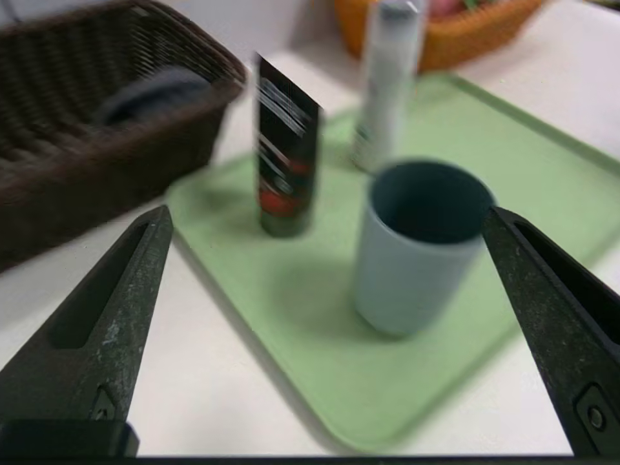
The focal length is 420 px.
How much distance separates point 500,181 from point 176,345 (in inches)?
12.52

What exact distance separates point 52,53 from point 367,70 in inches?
11.05

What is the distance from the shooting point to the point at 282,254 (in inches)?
12.91

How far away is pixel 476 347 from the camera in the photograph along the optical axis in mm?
288

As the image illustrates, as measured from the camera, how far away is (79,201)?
29.3 centimetres

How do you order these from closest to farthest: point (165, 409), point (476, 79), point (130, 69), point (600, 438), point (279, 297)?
point (600, 438) < point (165, 409) < point (279, 297) < point (130, 69) < point (476, 79)

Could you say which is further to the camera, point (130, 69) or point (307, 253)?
point (130, 69)

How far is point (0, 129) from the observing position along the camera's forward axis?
363mm

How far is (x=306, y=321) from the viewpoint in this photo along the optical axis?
29.2 cm

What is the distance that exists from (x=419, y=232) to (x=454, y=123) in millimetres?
213

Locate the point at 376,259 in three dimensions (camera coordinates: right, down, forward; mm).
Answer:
(37, 15, 238)

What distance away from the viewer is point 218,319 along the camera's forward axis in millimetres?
292

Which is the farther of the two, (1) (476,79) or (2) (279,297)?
(1) (476,79)

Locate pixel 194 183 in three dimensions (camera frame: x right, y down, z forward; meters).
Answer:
(-0.102, -0.044, 0.363)

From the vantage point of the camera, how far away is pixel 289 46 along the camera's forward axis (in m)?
0.552

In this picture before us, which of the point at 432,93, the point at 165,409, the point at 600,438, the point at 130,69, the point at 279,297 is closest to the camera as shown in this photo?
the point at 600,438

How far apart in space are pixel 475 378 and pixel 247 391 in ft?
0.476

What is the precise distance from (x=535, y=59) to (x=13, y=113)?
0.612m

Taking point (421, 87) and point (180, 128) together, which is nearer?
point (180, 128)

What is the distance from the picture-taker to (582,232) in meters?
0.359

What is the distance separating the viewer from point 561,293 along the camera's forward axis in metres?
0.088

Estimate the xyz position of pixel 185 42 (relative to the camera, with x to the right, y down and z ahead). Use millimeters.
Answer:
(-110, -168, 361)

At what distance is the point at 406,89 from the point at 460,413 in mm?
239
